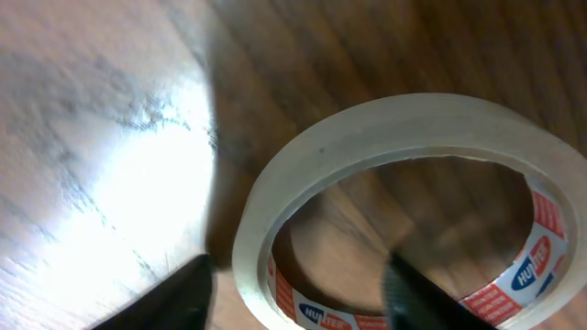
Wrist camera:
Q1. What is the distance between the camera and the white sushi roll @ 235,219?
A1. white sushi roll not found

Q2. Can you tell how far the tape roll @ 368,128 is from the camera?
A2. 2.3 in

